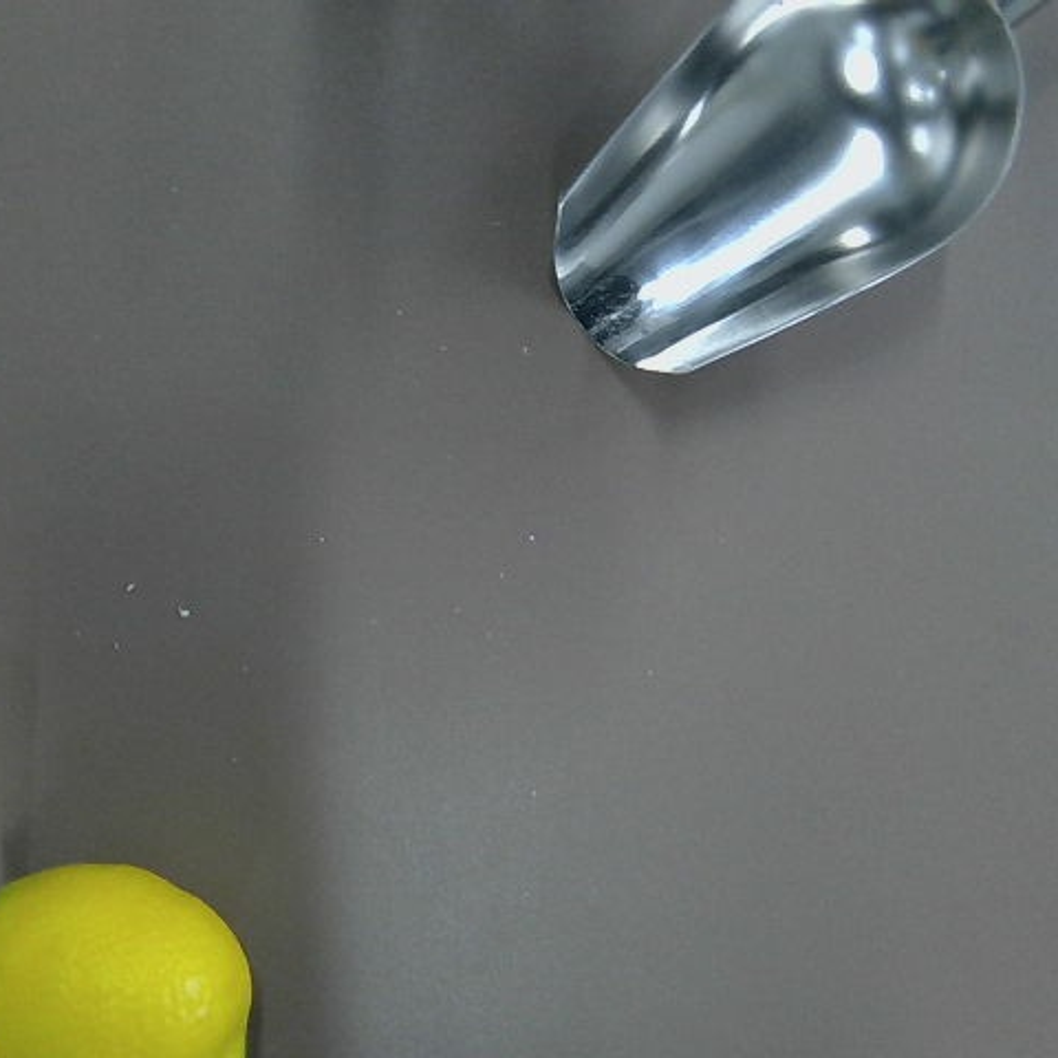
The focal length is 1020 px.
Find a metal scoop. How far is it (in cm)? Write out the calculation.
Location: (825, 137)
Edge pixels: (555, 267), (1013, 38)
Span in pixels = sqrt((1013 - 555)^2 + (267 - 38)^2) = 512 px
Real span: about 15.0 cm
Depth = focal length * real span / span in pixels = 1020 * 15.0 / 512 = 29.9 cm
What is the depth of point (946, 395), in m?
0.351
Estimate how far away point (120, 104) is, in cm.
33.4
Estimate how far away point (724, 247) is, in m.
0.322
